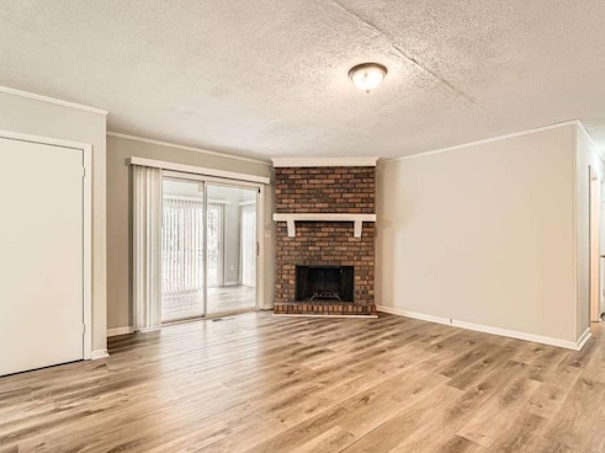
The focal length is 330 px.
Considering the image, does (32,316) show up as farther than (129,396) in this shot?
Yes

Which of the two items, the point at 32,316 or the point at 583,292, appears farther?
the point at 583,292

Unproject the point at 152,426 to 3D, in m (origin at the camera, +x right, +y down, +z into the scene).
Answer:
(-0.97, 1.30, 2.12)

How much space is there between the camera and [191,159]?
16.2 ft

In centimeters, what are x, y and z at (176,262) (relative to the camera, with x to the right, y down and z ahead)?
(-202, 60, 539)

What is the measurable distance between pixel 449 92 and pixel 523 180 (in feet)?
6.02

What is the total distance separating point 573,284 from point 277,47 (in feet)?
12.7

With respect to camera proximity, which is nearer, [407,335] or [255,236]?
[407,335]

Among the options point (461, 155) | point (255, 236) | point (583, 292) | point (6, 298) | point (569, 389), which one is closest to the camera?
point (569, 389)

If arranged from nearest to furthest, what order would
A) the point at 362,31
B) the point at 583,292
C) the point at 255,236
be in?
1. the point at 362,31
2. the point at 583,292
3. the point at 255,236

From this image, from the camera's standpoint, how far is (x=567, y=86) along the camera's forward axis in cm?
269

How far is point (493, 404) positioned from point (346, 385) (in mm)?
1097

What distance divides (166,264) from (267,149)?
7.92ft

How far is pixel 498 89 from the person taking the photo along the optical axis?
2792 millimetres

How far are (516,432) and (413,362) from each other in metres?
1.20

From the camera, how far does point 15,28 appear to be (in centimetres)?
220

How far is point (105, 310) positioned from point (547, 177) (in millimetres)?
5116

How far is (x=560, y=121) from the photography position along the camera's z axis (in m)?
3.51

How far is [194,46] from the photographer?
2.32 m

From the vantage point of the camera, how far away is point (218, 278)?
7213 millimetres

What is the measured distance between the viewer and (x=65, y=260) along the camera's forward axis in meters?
3.25

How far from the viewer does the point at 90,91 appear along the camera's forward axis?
3.07 meters

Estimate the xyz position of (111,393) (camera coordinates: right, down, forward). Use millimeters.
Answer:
(-1494, 1318, 2600)
